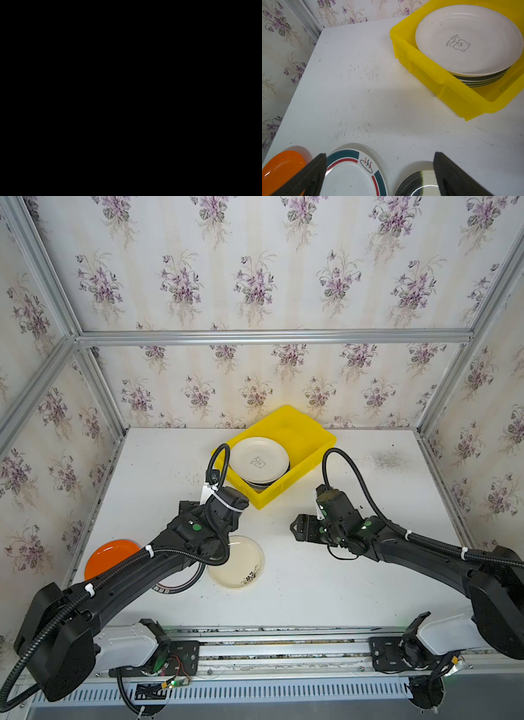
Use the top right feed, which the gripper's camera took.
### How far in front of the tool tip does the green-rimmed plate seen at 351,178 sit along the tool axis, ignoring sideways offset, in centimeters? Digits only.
7.9

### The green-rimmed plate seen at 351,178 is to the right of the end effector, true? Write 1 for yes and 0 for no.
0

